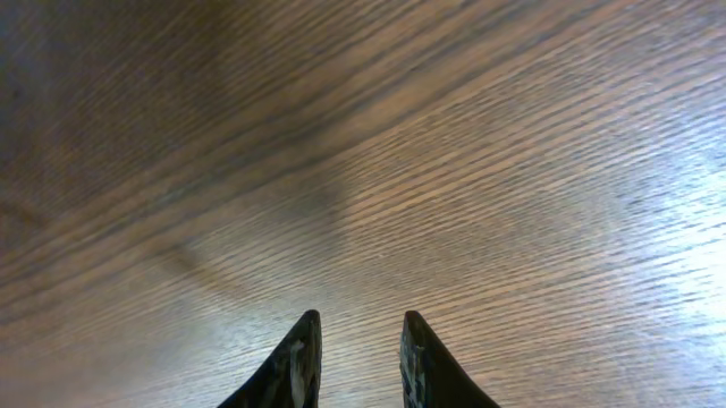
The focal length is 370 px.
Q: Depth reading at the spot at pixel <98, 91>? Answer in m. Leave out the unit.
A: 0.151
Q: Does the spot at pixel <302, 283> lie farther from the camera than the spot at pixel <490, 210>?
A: yes
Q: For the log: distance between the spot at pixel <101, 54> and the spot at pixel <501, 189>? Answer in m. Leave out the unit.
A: 0.160
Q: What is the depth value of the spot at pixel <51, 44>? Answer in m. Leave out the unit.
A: 0.150
